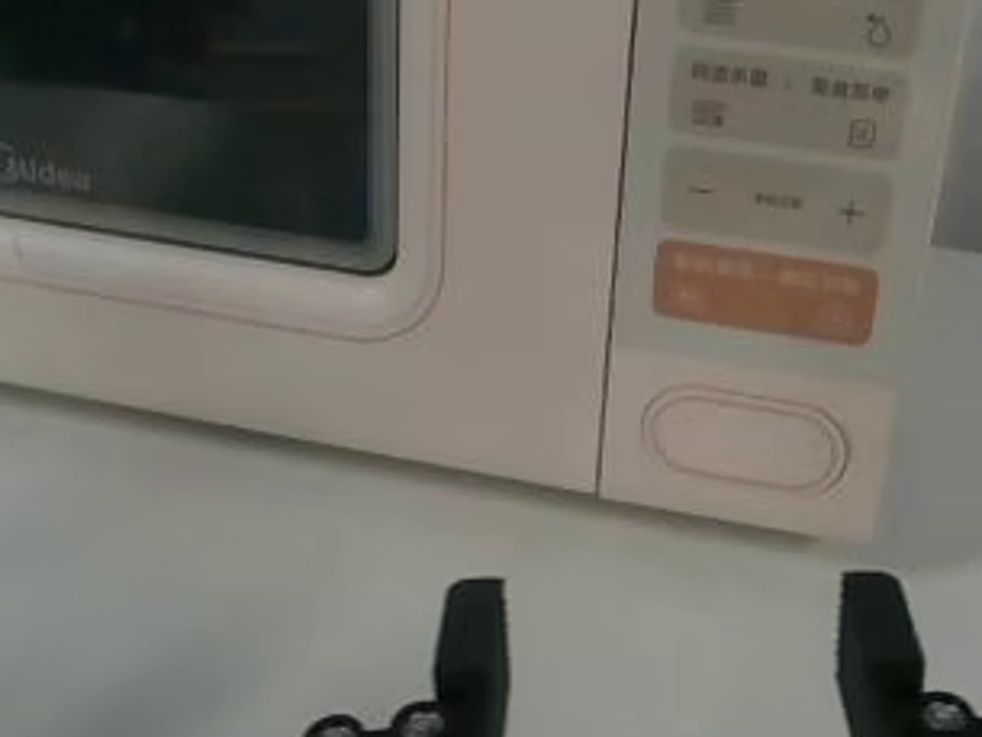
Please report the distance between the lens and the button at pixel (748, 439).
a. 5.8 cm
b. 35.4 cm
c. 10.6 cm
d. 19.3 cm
b
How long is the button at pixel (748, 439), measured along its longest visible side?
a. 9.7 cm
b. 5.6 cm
b
